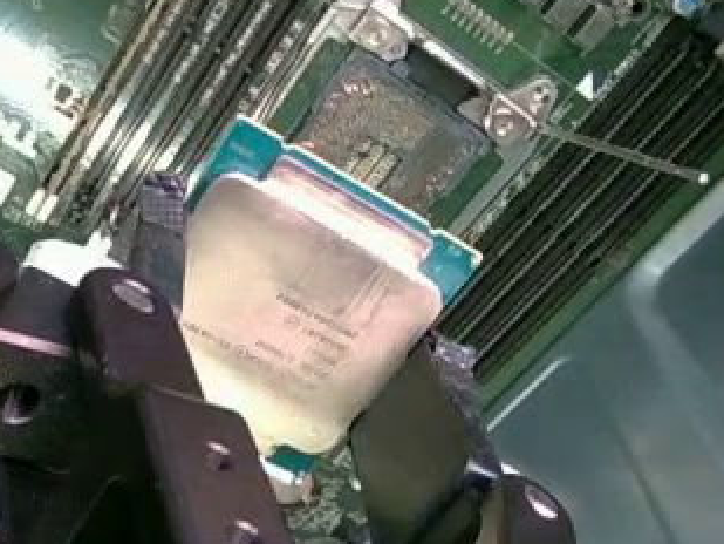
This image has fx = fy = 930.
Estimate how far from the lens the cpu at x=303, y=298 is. 14.7 cm, roughly.
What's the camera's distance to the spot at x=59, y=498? The spot at x=59, y=498 sits about 9.4 cm away.
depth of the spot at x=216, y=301 About 14.5 cm.
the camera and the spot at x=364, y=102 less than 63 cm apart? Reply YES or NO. YES
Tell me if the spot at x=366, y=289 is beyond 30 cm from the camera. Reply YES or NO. NO
